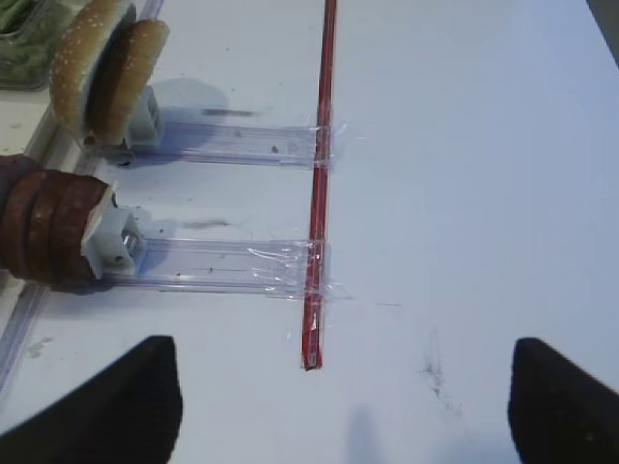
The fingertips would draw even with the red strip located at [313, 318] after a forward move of 18 centimetres.
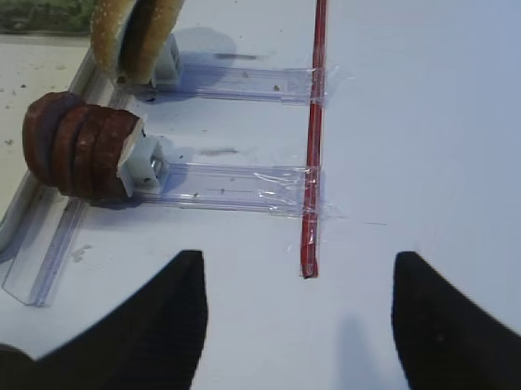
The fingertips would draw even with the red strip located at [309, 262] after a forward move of 16 centimetres.
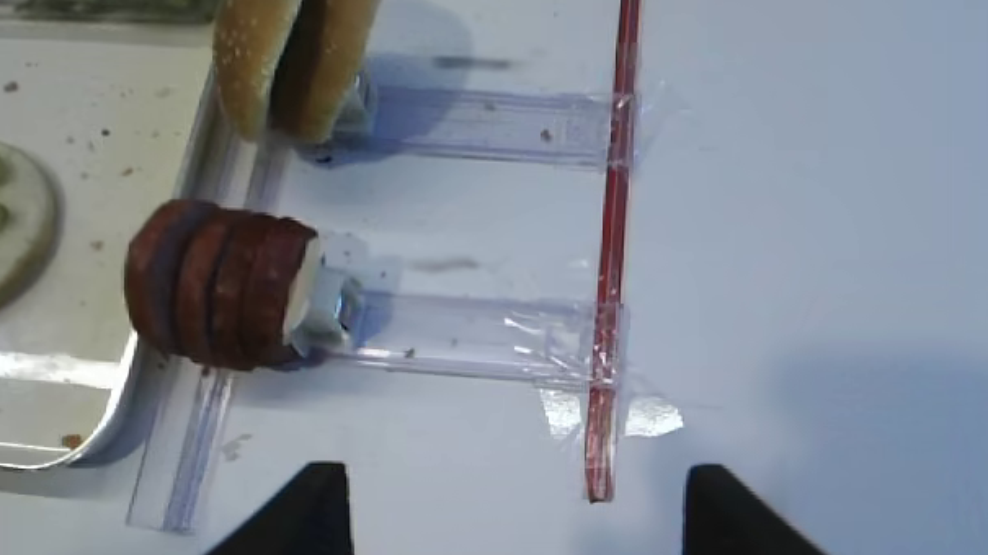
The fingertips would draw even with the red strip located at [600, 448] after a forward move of 19 centimetres.
